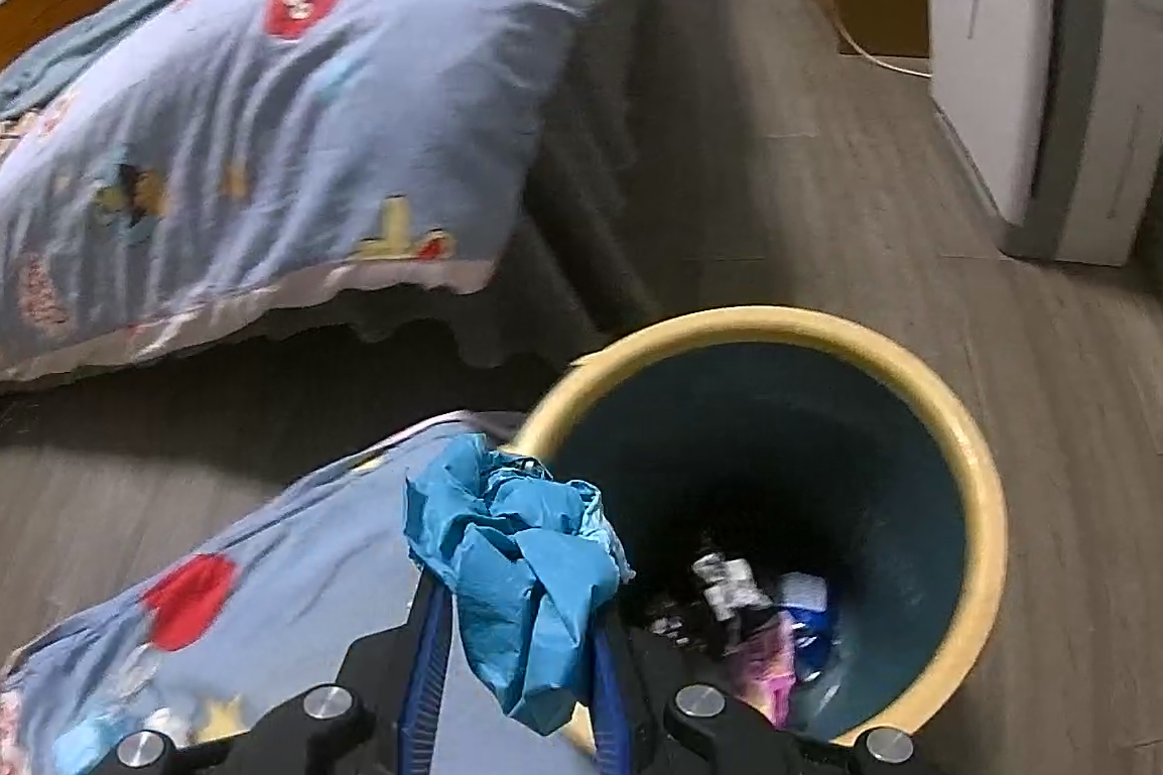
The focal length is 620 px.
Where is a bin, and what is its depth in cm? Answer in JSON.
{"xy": [982, 505], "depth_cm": 23.1}
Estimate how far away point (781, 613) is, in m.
0.426
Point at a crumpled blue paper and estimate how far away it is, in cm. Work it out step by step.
Pixel: (523, 575)
Endpoints: (457, 610), (611, 526)
Span in pixels = √((611 - 457)² + (610 - 526)²) = 175 px
Physical span ≈ 3.3 cm
Depth = focal length · physical span / span in pixels = 620 · 3.3 / 175 = 11.7 cm
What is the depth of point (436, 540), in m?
0.117
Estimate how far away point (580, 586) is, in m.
0.104
